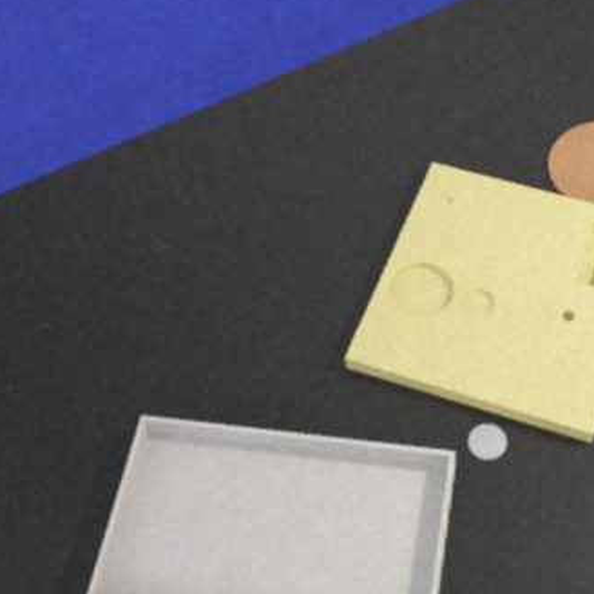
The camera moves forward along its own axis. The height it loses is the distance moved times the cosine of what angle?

33 degrees

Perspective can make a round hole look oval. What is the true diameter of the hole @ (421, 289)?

4.7 centimeters

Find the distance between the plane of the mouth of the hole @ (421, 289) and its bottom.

0.6 centimeters

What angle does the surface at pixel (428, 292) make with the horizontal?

0 degrees

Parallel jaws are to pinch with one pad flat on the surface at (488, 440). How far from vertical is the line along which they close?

0 degrees

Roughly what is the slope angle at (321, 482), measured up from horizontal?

0 degrees

